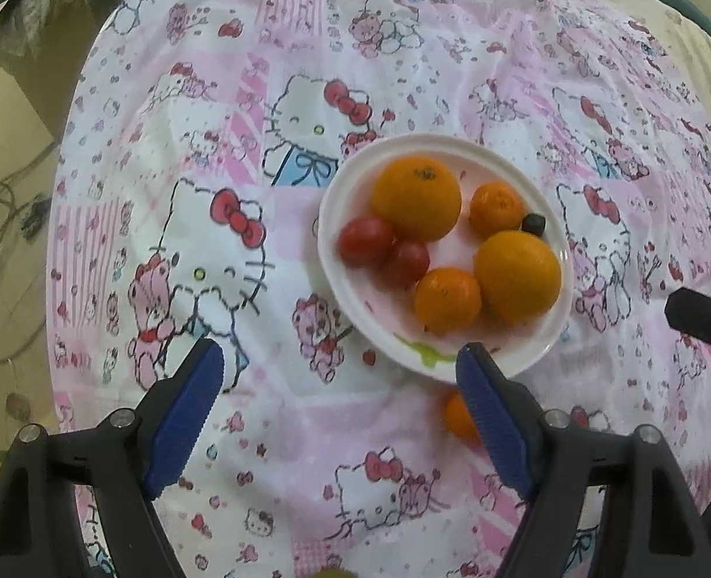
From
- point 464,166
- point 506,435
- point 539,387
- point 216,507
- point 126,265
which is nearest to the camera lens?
point 506,435

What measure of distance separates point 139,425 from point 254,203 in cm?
19.2

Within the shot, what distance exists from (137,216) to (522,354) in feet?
0.93

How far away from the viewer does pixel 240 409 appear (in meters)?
0.19

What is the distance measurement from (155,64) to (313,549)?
0.42 m

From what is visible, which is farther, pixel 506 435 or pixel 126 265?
pixel 126 265

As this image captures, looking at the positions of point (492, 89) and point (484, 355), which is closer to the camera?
point (484, 355)

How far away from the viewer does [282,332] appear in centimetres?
20.8

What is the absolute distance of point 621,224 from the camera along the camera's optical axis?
0.27 meters

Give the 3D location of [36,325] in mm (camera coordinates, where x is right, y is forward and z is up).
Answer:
(-786, 624, -120)

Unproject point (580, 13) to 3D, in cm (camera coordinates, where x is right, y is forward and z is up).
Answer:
(46.5, 44.3, 52.7)

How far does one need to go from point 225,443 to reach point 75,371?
0.495 ft

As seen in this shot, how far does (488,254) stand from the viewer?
22.1 cm

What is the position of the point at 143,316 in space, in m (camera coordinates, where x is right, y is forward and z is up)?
(-0.132, 0.195, -0.020)

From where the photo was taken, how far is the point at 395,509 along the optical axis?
0.618 ft

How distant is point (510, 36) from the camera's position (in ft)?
1.18

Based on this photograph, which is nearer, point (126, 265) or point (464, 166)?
point (126, 265)

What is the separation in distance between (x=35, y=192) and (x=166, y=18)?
90.2 centimetres

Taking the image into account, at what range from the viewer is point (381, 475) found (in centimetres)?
19.5

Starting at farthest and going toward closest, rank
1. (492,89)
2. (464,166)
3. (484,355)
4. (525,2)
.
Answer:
(525,2) > (492,89) > (464,166) > (484,355)

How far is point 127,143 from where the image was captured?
24.2 centimetres

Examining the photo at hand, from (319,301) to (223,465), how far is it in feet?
0.38

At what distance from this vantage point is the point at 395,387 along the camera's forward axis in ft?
0.71
